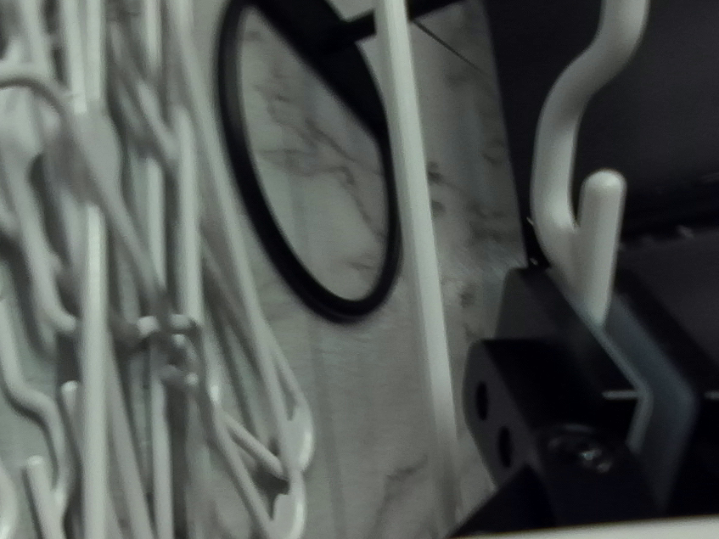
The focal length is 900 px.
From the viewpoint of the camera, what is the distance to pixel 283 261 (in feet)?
1.323

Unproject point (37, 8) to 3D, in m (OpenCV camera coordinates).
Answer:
(-0.100, -0.082, 0.275)

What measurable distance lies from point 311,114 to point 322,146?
0.018 metres

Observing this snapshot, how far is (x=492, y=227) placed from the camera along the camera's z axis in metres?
0.730

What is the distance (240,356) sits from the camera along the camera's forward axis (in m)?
0.362

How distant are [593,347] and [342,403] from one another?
0.309 m

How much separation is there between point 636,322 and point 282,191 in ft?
0.991

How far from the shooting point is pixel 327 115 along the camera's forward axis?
19.55 inches

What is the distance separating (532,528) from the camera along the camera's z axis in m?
0.102

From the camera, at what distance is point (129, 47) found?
34.1 centimetres

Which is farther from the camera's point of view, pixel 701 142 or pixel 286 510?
pixel 701 142

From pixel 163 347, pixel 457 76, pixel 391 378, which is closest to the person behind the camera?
pixel 163 347

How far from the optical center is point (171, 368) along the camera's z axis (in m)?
0.314

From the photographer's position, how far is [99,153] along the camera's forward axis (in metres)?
0.299

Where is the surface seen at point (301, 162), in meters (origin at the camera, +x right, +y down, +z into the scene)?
(-0.030, -0.053, 0.457)

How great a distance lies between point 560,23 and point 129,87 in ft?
1.838

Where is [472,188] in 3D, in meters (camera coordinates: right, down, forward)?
(0.081, -0.059, 0.704)

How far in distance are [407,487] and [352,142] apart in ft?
0.633

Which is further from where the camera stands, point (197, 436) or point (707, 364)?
point (197, 436)

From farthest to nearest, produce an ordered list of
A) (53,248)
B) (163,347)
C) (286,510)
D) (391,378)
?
(391,378) > (286,510) > (163,347) > (53,248)

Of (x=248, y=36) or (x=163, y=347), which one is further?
(x=248, y=36)

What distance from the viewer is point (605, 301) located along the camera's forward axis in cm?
14.7

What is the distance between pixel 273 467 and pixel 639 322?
0.778 ft
